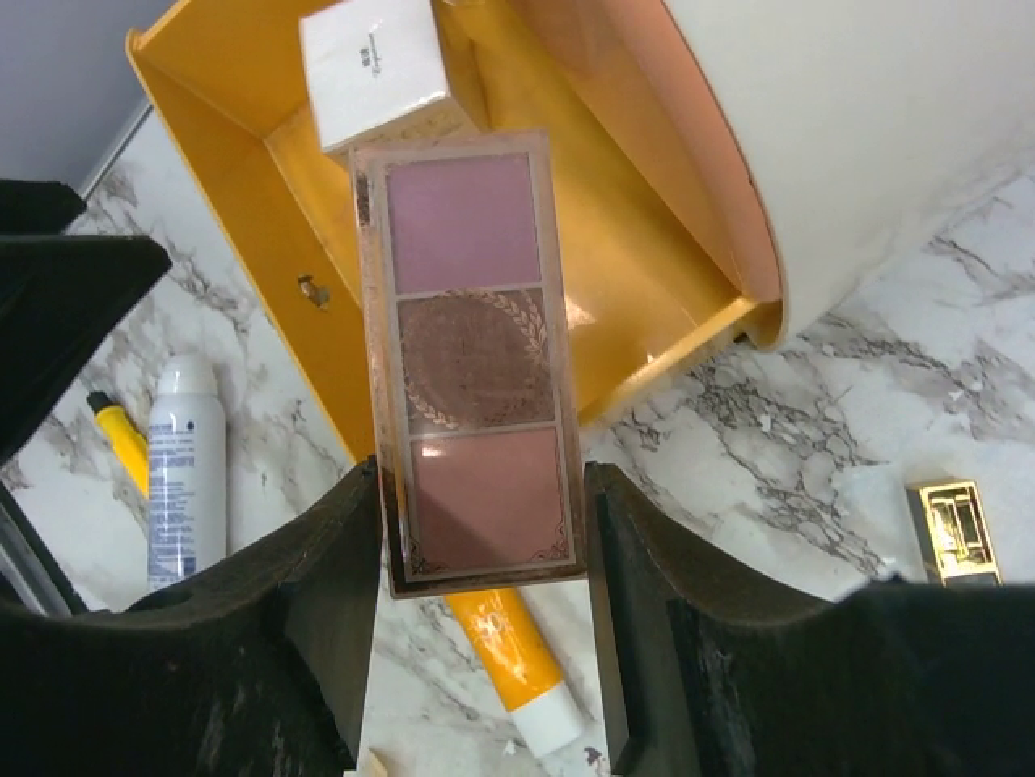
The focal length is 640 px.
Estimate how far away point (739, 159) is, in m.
0.12
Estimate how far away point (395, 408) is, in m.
0.14
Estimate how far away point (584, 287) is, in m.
0.25
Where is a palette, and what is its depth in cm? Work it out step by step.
Position in the image: (476, 428)
Endpoints: (447, 141), (491, 586)
Apparent span = √((491 - 447)² + (586 - 141)²) = 447 px
Real span ≈ 10.0 cm
Depth = focal length × real span / apparent span = 640 × 10.0 / 447 = 14.3 cm
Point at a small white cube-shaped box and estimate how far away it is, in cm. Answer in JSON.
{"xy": [390, 76], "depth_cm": 23.1}
